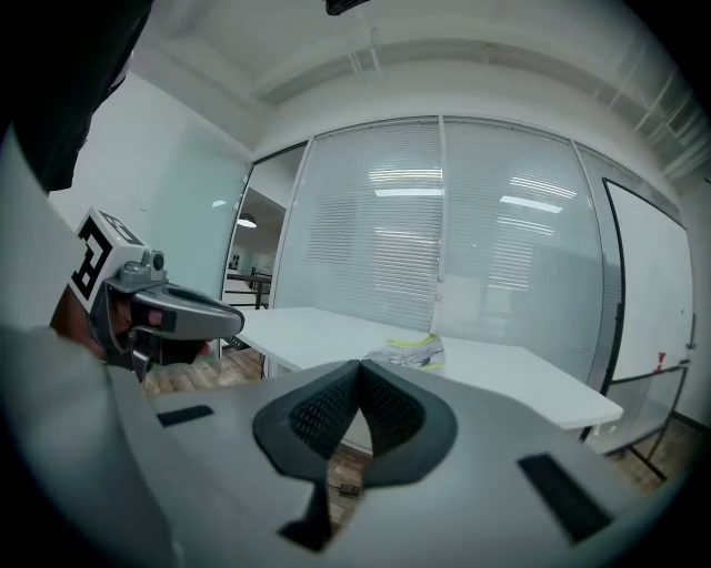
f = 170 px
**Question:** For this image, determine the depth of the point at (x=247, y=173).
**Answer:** About 155.4 cm.

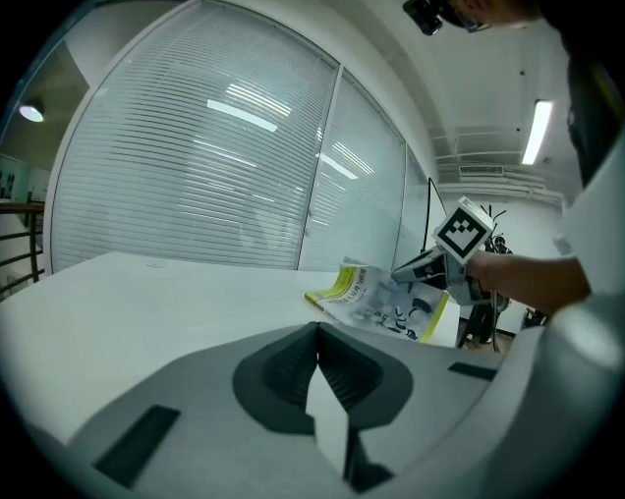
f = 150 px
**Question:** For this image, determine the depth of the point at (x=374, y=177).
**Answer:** About 96.4 cm.

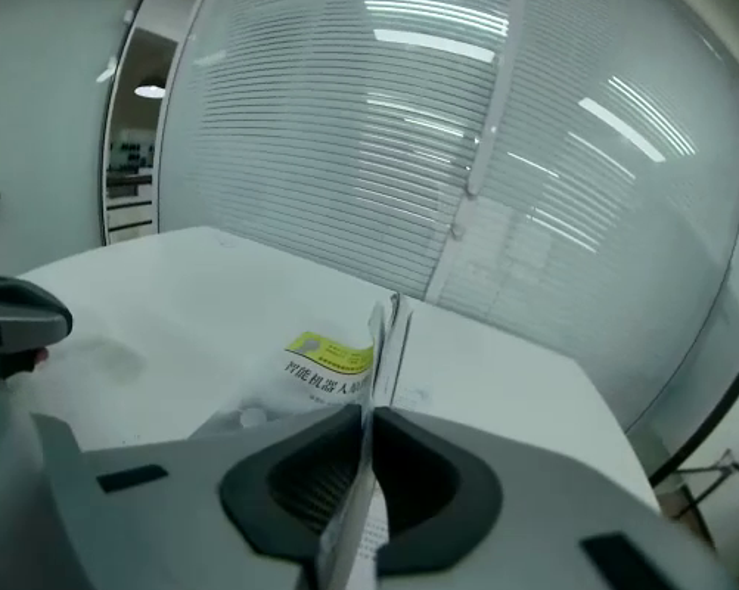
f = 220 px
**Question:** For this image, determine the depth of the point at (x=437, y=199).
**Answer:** About 46.3 cm.

